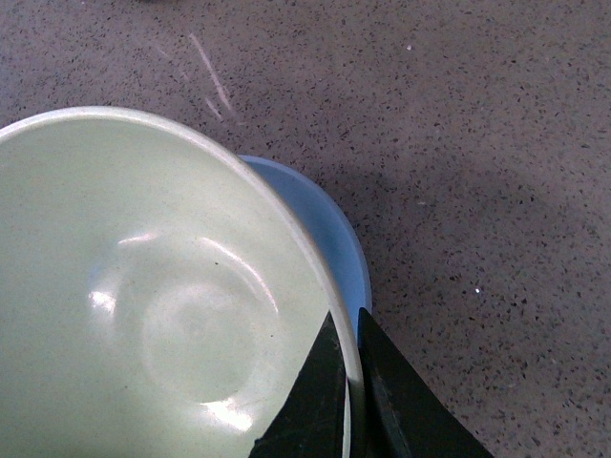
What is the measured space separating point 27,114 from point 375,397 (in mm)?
326

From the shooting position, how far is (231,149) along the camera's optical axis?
0.24 metres

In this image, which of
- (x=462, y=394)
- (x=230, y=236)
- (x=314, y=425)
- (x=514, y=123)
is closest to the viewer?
(x=314, y=425)

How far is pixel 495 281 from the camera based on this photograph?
196mm

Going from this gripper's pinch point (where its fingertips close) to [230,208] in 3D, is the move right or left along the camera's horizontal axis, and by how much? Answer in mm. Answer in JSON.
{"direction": "left", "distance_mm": 31}

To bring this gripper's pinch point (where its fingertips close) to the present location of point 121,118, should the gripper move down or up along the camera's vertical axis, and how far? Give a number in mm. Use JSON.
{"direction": "up", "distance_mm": 48}

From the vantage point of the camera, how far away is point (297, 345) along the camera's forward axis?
123 mm

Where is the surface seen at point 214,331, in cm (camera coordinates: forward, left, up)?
(13.6, 3.3, -3.5)

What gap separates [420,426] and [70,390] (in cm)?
12.8

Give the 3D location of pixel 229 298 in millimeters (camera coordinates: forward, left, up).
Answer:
(135, 27, -23)

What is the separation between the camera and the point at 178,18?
27.6 centimetres

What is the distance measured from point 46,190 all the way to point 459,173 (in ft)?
0.64

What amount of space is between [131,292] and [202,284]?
0.093 ft

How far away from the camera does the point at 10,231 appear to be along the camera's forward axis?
0.12m

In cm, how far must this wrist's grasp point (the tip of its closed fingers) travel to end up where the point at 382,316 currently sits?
10.9

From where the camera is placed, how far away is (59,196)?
119 millimetres

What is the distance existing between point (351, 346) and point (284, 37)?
0.24 meters

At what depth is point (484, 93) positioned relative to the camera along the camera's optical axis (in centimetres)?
22.1

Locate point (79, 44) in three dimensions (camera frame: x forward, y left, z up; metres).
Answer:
(0.287, 0.173, 0.145)

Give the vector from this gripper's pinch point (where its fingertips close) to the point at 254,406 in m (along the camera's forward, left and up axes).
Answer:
(0.031, 0.026, -0.038)

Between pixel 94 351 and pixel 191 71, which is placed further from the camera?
pixel 191 71

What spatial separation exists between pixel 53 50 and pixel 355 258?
296 mm

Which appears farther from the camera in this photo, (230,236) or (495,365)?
(495,365)

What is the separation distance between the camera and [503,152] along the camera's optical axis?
211 mm

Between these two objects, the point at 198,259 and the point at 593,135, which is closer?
the point at 198,259

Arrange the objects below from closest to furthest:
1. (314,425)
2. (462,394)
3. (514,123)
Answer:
(314,425) < (462,394) < (514,123)

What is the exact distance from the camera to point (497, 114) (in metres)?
0.22
